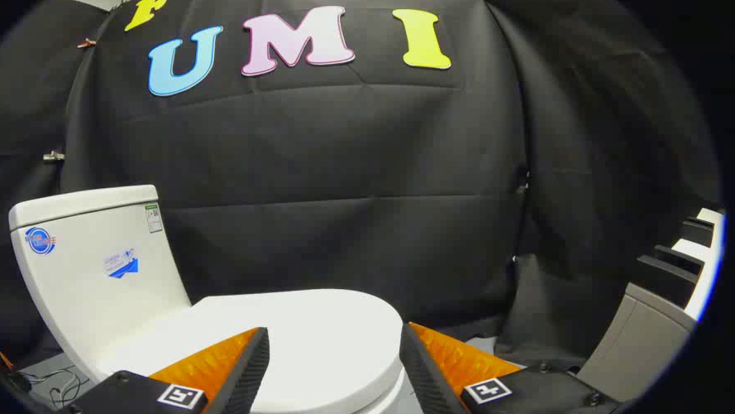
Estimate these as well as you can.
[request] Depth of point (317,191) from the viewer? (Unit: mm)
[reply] ~776 mm.
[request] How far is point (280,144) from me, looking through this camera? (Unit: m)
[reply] ~0.742 m.
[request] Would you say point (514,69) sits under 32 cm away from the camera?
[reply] No.
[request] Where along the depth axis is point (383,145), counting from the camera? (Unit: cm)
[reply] ~77.7 cm.
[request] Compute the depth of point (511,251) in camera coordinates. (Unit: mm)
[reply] ~888 mm.
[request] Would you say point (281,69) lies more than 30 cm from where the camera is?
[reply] Yes.
